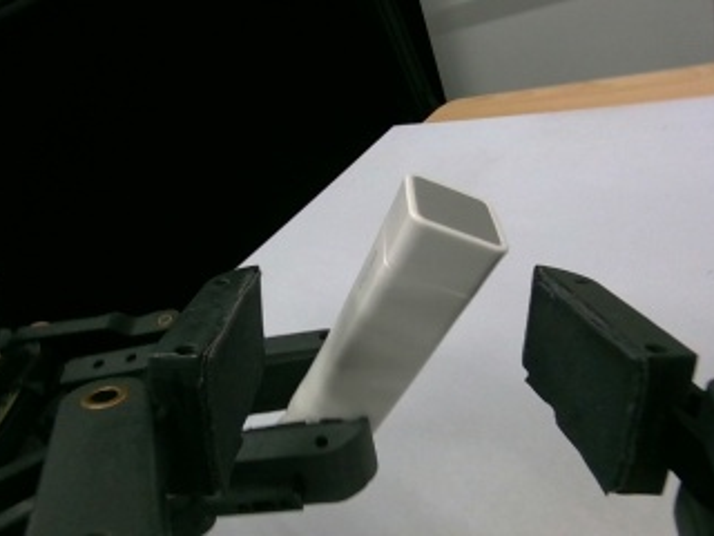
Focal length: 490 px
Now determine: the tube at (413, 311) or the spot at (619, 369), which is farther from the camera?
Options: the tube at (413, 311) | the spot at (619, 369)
the tube at (413, 311)
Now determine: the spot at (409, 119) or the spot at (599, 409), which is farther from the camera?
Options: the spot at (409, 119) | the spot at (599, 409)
the spot at (409, 119)
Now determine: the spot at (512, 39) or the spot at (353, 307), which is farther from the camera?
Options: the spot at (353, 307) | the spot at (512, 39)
the spot at (512, 39)
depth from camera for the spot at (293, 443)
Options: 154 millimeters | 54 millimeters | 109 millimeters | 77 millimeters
109 millimeters
